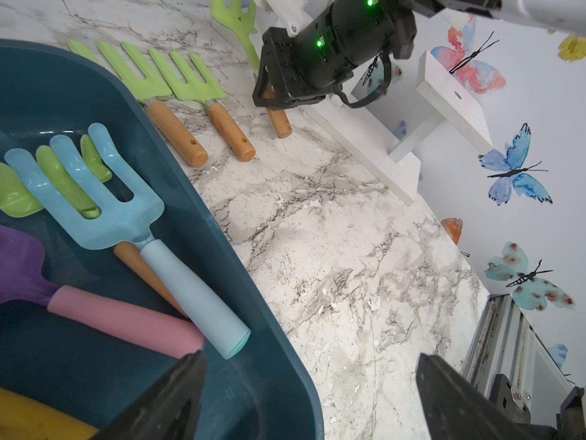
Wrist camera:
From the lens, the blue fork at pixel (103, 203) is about 8.3 inches away.
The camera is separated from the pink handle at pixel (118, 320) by 7.2 inches.
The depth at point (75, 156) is 8.3 inches.
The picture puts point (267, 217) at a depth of 12.2 inches.
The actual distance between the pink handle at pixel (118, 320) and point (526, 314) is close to 28.6 inches.
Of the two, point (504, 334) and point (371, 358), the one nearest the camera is point (371, 358).
